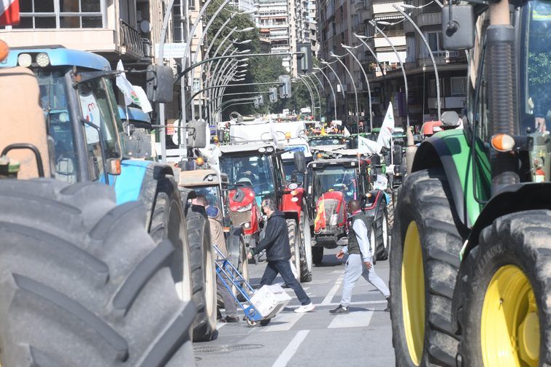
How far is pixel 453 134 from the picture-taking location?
9.09 metres

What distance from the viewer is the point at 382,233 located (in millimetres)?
30488

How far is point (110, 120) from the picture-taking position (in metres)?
11.0

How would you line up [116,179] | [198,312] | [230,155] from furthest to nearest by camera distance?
[230,155] → [198,312] → [116,179]

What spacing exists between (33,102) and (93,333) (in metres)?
2.68

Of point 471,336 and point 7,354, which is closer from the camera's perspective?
point 7,354

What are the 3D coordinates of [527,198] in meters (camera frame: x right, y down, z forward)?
(1.48, 0.09, 7.23)

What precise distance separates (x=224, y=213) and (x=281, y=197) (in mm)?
4942

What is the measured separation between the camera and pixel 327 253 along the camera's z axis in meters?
37.4

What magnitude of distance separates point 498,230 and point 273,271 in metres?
13.5

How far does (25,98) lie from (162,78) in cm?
764

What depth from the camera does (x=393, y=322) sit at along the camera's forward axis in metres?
9.34

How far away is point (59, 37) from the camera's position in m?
40.1

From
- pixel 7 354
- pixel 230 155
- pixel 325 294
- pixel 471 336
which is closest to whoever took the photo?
pixel 7 354

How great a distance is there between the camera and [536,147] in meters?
7.84

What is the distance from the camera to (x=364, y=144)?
143 ft

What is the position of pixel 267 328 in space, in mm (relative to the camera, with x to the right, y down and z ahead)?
(-107, 1962, 16830)

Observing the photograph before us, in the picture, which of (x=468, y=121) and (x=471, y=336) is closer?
(x=471, y=336)

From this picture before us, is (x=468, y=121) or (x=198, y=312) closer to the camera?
(x=468, y=121)

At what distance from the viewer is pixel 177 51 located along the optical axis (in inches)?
1499

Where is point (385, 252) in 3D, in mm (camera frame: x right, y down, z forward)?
(2766, 1723, 31102)

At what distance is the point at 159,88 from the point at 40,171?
26.2ft

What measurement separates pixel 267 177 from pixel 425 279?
24.1 metres
